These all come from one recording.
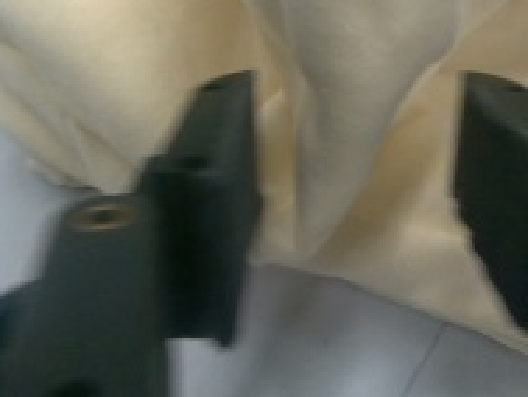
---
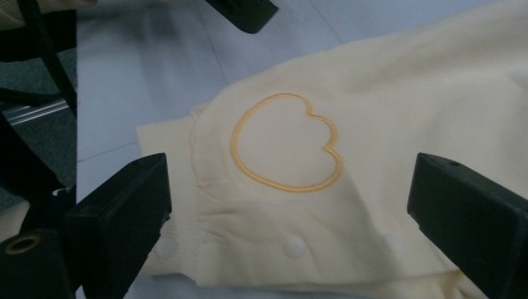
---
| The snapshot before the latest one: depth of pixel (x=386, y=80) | 0.09 m |
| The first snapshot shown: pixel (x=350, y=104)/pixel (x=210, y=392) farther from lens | pixel (x=210, y=392) |
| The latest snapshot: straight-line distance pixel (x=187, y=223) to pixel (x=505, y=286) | 0.12 m |
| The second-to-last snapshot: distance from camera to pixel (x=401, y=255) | 0.14 m |
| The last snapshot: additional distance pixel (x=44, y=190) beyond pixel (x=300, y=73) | 0.16 m |
